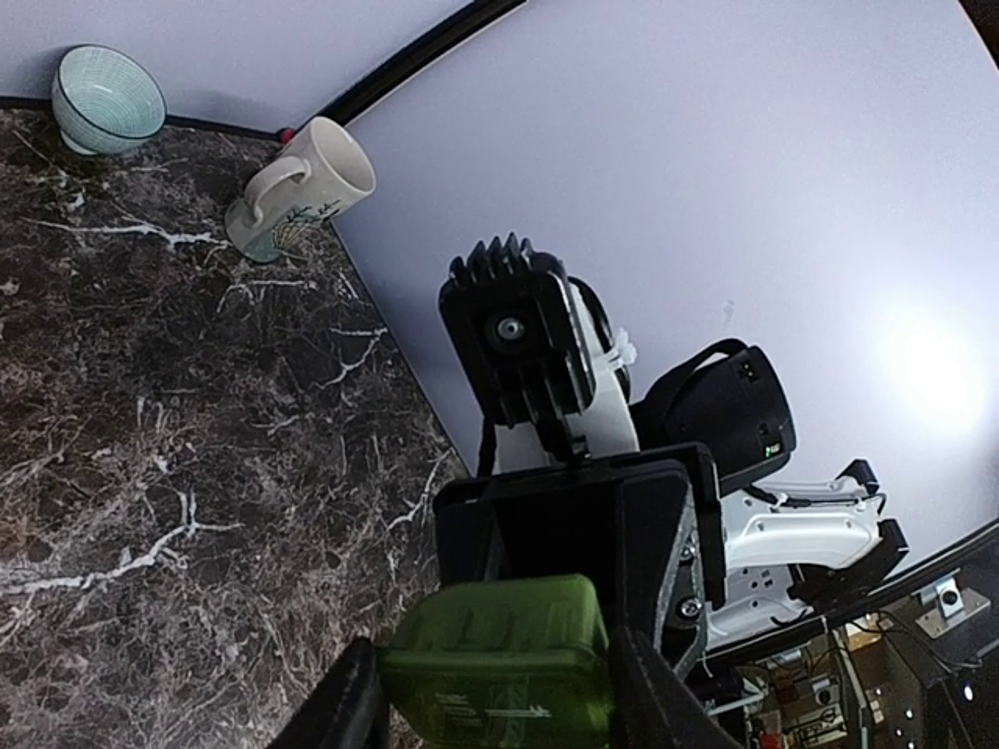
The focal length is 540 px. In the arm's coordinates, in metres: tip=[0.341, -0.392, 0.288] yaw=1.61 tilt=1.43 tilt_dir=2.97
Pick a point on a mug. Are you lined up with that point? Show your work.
Mug: at (320, 175)
Where the gripper would land, going straight down: (499, 660)
Gap right in the image ~ -0.060 m
Gap up in the image ~ 0.406 m
Image right, in the arm's axes = (cos(yaw), sin(yaw)) = (cos(1.61), sin(1.61)) = (-0.039, 0.999)
Image up, in the arm's axes = (-sin(yaw), cos(yaw)) = (-0.999, -0.039)
Move = gap right * image right + gap up * image up = -0.060 * (-0.039, 0.999) + 0.406 * (-0.999, -0.039) = (-0.403, -0.076) m
New position = tip + move = (0.341, -0.392) + (-0.403, -0.076) = (-0.062, -0.468) m
Length of the move = sqrt((-0.403)**2 + (-0.076)**2) = 0.410 m
Lined up (within 0.02 m)? 0.410 >= 0.02, so no
